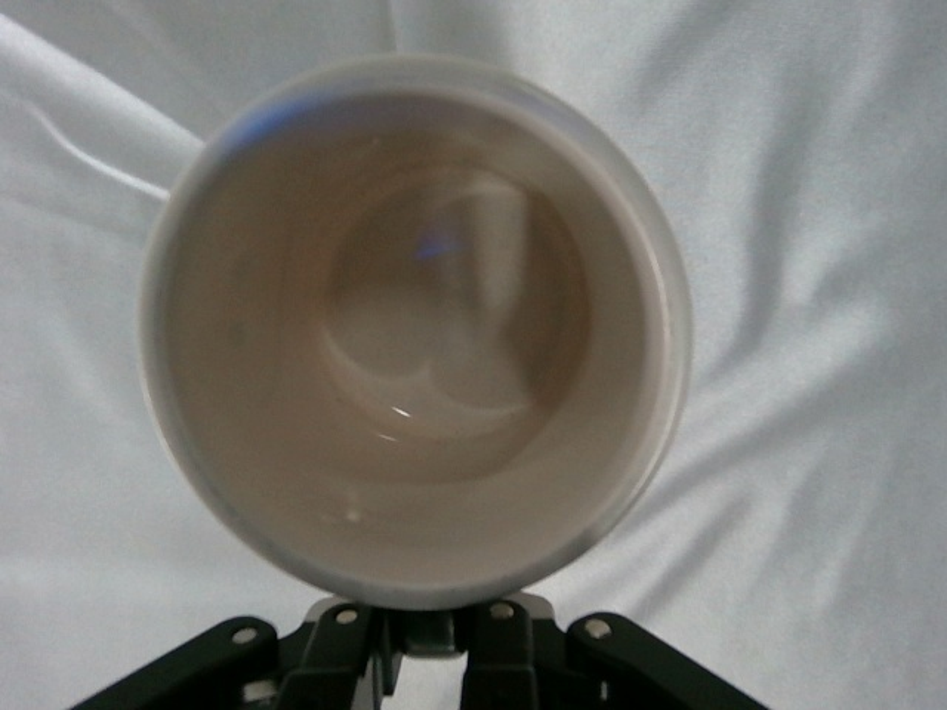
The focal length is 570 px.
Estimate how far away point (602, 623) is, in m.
0.110
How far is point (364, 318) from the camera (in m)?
0.177
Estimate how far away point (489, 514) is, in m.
0.130
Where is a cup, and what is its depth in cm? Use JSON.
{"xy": [416, 314], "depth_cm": 17.9}
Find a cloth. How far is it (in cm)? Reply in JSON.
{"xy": [780, 548], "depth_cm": 22.1}
